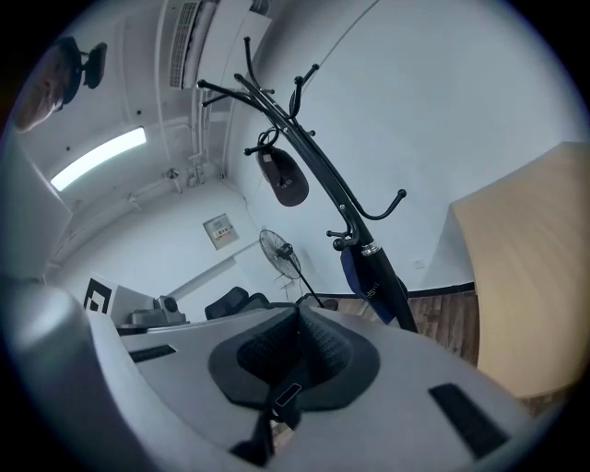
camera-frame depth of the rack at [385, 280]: 0.33 meters
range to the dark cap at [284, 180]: 0.56 meters
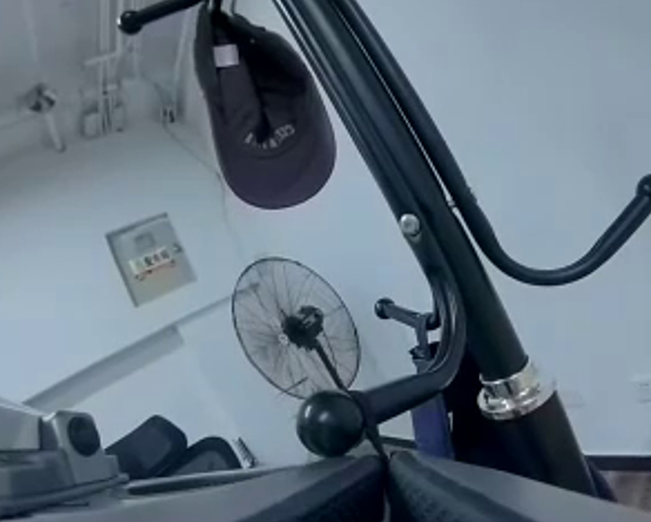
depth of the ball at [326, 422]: 0.11 meters
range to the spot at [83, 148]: 2.40 meters
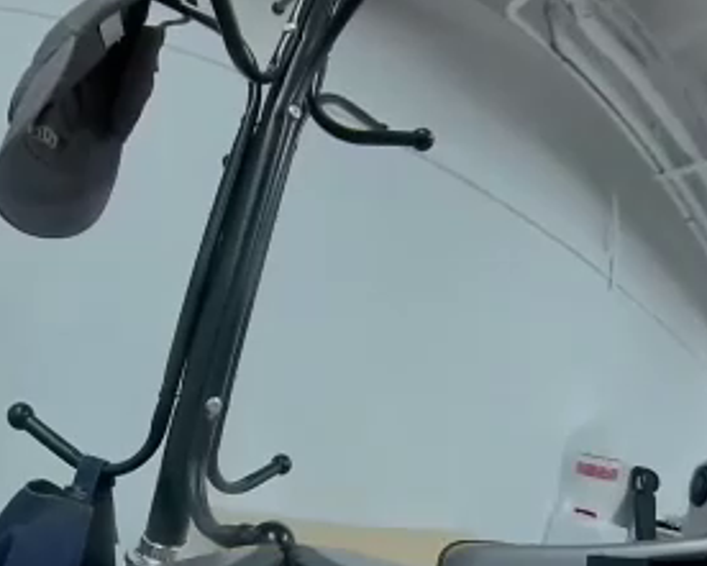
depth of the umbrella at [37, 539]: 0.18 meters
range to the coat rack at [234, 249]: 0.29 meters
